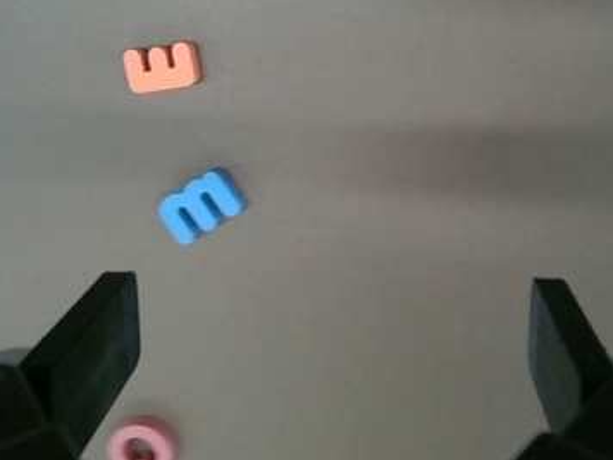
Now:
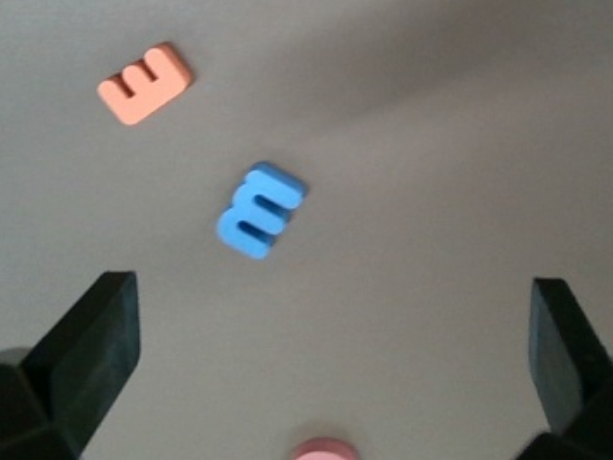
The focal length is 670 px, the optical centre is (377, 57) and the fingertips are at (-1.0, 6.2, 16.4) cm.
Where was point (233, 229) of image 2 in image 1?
[173, 211]
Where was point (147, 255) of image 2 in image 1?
[94, 201]
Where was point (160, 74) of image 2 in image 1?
[178, 65]
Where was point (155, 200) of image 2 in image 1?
[123, 159]
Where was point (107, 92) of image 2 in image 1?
[130, 59]
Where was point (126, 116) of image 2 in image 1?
[135, 84]
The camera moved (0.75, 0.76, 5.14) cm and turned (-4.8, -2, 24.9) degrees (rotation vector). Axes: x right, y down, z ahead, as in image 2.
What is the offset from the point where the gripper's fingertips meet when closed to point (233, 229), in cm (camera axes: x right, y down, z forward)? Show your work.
Match in image 1: (173, 211)
Lens distortion: small
Corrected for the turn = (173, 211) rotated by (4.8, 2, -24.9) degrees = (271, 218)
Parallax in x = 271 - 233 = 38 px
Pixels from centre = 271 - 377 = -106 px
Depth = (focal length * move right - pixels from centre * move ahead) / parallax = (670 * 0.75 - (-106) * 5.14) / 38 = (502.5 - (-544.84)) / 38 = 1047.34 / 38 = 27.6 cm
Right of the camera = (x - centre x) * depth / focal length = (233 - 377) * 27.6 / 670 = -5.9 cm
Down from the camera = (y - centre y) * depth / focal length = (229 - 57) * 27.6 / 670 = 7.1 cm
From the fingertips = (right, down, depth) - fingertips = (-5.9, 7.1, 27.6) - (-1.0, 6.2, 16.4) = (-4.9, 0.9, 11.2) cm
Is that point where the fingertips would close? no
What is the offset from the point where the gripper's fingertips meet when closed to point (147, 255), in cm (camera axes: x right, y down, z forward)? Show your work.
Match in image 1: (94, 201)
Lens distortion: small
Corrected for the turn = (94, 201) rotated by (4.8, 2, -24.9) degrees = (198, 240)
Parallax in x = 198 - 147 = 51 px
Pixels from centre = 198 - 377 = -179 px
Depth = (focal length * move right - pixels from centre * move ahead) / parallax = (670 * 0.75 - (-179) * 5.14) / 51 = (502.5 - (-920.06)) / 51 = 1422.56 / 51 = 27.9 cm
Right of the camera = (x - centre x) * depth / focal length = (147 - 377) * 27.9 / 670 = -9.6 cm
Down from the camera = (y - centre y) * depth / focal length = (255 - 57) * 27.9 / 670 = 8.2 cm
From the fingertips = (right, down, depth) - fingertips = (-9.6, 8.2, 27.9) - (-1.0, 6.2, 16.4) = (-8.6, 2.0, 11.5) cm
Is that point where the fingertips would close? no
